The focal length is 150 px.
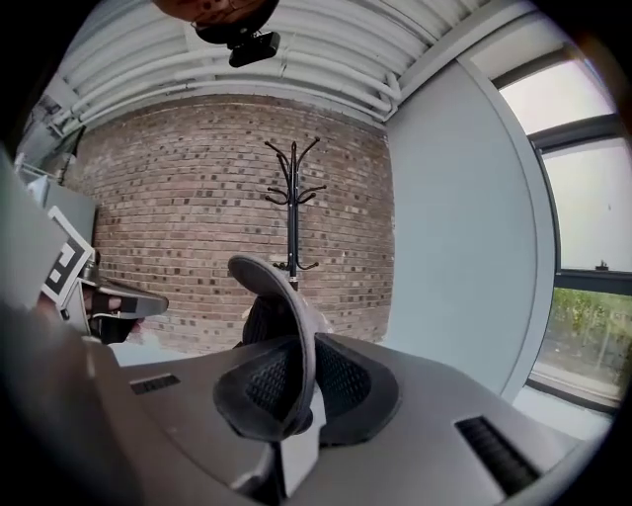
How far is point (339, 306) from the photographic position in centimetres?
116.1

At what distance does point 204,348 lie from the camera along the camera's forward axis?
2.798ft

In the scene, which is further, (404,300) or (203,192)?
(404,300)

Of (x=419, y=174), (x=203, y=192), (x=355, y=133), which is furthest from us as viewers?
(x=355, y=133)

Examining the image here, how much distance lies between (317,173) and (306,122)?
540mm

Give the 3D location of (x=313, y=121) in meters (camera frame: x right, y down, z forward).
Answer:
(-0.009, -1.220, 1.077)

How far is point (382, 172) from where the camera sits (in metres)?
1.30

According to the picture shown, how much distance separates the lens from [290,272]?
747 millimetres

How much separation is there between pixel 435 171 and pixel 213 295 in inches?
75.88

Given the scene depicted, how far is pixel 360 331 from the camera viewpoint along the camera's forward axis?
4.041 feet

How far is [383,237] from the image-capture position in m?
1.29

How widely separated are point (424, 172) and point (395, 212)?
45.8 cm

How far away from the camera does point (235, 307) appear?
3.050 ft

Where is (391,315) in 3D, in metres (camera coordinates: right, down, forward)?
(0.762, 0.589, 1.327)

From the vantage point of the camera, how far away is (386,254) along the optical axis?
51.39 inches

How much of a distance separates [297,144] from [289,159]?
0.547 ft

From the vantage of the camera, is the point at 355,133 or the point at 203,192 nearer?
the point at 203,192
